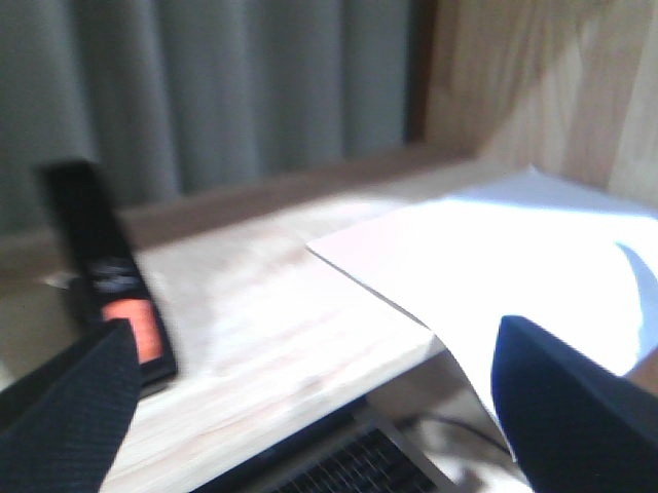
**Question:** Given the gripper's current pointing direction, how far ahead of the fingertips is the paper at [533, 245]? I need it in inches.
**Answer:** 9.9

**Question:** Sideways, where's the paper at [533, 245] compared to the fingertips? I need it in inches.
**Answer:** 6.7 to the right

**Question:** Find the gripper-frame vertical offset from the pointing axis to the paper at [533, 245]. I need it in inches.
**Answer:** 3.4 down

